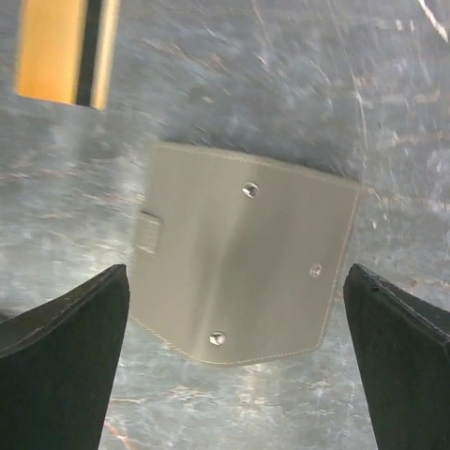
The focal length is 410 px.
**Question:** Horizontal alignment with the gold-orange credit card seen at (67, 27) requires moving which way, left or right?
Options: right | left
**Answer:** left

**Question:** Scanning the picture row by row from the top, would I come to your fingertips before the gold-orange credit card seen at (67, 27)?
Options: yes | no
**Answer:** no

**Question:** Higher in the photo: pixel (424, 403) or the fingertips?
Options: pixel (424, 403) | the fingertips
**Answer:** the fingertips

